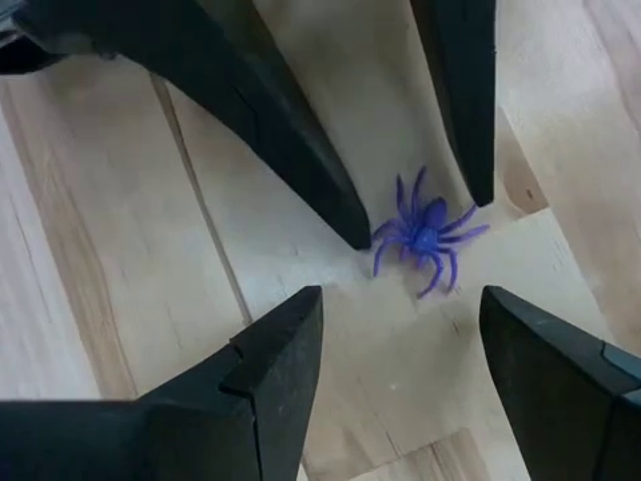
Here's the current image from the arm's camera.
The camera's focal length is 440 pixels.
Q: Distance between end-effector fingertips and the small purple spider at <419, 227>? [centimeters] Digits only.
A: 2.3
